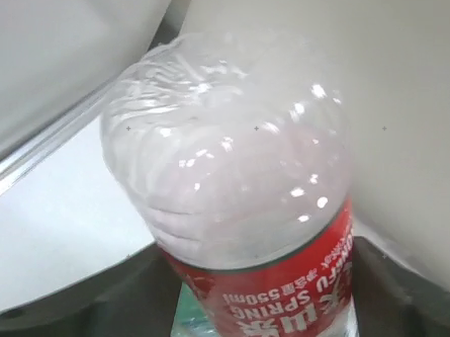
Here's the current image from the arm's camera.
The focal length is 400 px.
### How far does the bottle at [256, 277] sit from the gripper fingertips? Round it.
Distance is 5 centimeters.

